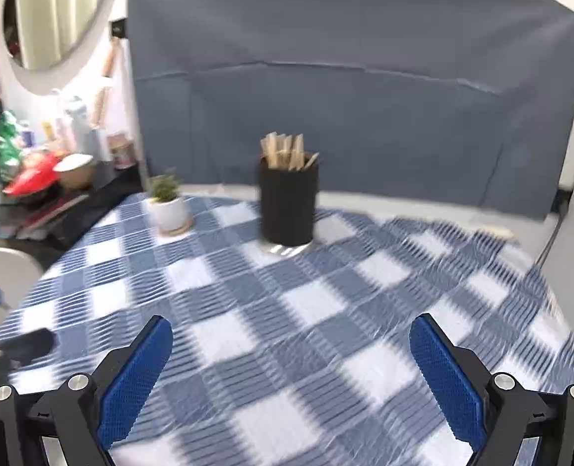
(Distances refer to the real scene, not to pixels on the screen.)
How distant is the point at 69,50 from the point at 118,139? 13.4 inches
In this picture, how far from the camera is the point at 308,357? 14.4 inches
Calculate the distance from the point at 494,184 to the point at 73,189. 41.5 inches
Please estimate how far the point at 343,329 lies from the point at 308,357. 2.7 inches
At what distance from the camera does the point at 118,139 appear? 27.8 inches
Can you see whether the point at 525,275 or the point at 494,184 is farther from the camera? the point at 494,184
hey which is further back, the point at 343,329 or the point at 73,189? the point at 73,189
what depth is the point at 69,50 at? 23.3 inches
